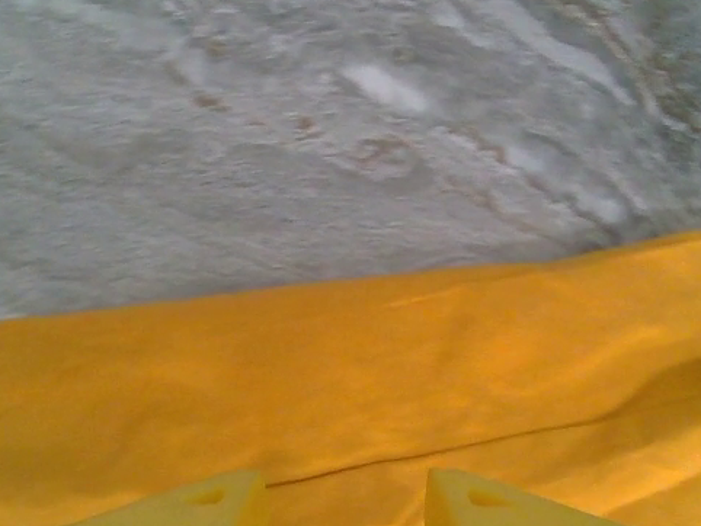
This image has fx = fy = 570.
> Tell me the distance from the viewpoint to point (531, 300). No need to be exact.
Roughly 19 centimeters.
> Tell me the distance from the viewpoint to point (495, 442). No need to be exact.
Roughly 18 centimeters.
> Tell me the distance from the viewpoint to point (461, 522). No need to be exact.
Roughly 7 centimeters.
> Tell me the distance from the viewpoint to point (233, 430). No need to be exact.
Roughly 17 centimeters.
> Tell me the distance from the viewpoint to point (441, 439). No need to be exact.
Roughly 18 centimeters.
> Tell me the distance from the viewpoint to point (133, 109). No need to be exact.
Roughly 19 centimeters.
